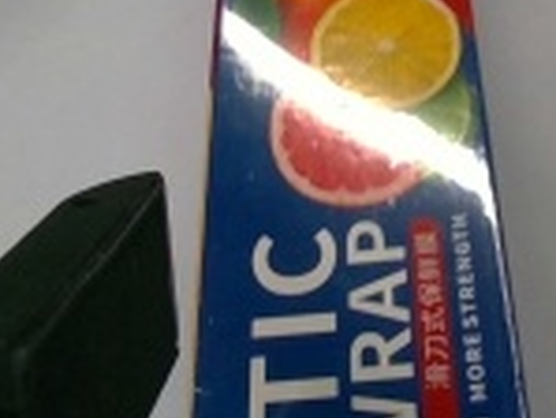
Query: Pixel x=218, y=158 closer than 30 centimeters to the lens? True or false?
Result: true
Query: What is the depth value of pixel x=319, y=16?
Result: Measured from the camera, pixel x=319, y=16 is 16.1 centimeters away.
Query: How far is pixel x=13, y=42 from pixel x=218, y=158?
Result: Measured in 3D, the distance from pixel x=13, y=42 to pixel x=218, y=158 is 12.7 centimeters.
Query: Seen from the camera, which is farther off, pixel x=13, y=42 or pixel x=281, y=259?
Result: Checking pixel x=13, y=42 against pixel x=281, y=259, the farther from the camera turns out to be pixel x=13, y=42.
Query: Identify whichever of pixel x=255, y=236 and pixel x=199, y=42 lies farther from the camera.
Result: In terms of distance to the camera, between pixel x=255, y=236 and pixel x=199, y=42 the larger belongs to pixel x=199, y=42.
Query: So how far away from us is pixel x=416, y=337 in this picture?
Result: The estimated depth of pixel x=416, y=337 from the camera is 12.6 centimeters.
